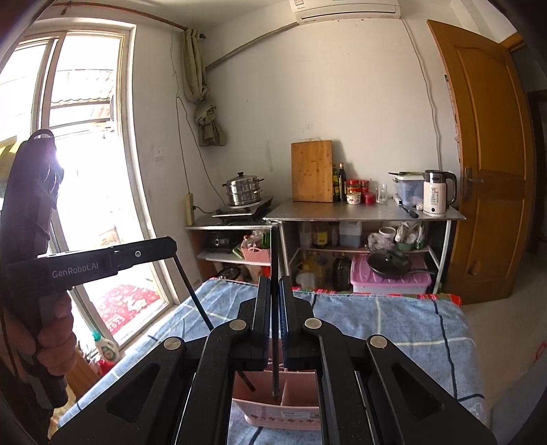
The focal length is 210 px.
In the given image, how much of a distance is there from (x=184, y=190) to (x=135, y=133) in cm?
56.1

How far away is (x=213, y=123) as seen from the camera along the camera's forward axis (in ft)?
5.092

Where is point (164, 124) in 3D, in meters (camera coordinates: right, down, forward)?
(-0.751, -0.737, 1.205)

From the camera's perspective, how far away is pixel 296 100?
1.328 metres

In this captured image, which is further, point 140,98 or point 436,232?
point 436,232

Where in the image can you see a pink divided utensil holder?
(284,404)

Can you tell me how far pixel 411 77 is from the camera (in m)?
0.928

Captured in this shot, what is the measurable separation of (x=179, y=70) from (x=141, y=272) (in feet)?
7.320

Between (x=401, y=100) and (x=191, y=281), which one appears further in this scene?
(x=191, y=281)

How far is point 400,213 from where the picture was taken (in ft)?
3.280

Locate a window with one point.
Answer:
[75,171]

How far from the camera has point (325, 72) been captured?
3.829ft

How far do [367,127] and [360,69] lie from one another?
18.07 inches

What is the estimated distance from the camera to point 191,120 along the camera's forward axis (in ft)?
4.631

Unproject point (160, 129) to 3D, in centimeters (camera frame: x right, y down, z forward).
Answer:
(-76.8, -69.3, 118.2)

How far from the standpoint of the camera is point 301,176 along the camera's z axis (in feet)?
4.837

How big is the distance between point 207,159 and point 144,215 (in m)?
0.703

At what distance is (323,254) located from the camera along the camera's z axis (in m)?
1.564

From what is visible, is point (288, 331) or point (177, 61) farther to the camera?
point (177, 61)
